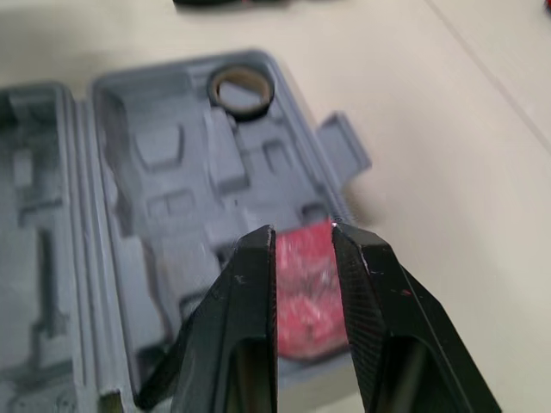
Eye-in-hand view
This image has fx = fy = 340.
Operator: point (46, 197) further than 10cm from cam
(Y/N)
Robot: Y
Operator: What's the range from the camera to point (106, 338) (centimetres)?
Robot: 14
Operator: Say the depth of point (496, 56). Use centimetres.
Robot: 28
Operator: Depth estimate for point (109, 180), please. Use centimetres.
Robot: 18
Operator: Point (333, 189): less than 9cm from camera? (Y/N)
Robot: N
